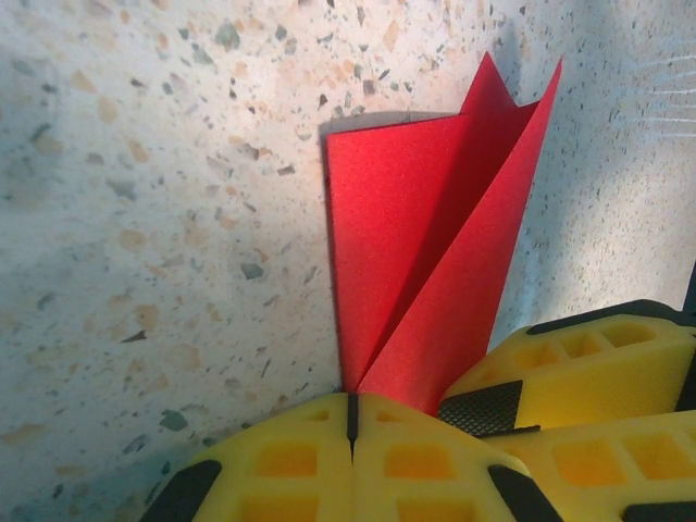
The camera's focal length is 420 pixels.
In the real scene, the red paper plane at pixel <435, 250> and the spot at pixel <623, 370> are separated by 5.4 centimetres, point to point.
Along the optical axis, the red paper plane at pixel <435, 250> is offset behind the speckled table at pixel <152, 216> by 4.4 centimetres.
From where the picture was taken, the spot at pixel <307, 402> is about 8.3 centimetres away.
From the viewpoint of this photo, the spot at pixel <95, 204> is 5.3 centimetres away.
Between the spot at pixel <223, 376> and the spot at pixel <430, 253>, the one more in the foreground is the spot at pixel <223, 376>.
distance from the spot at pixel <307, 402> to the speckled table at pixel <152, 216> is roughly 4.6 centimetres
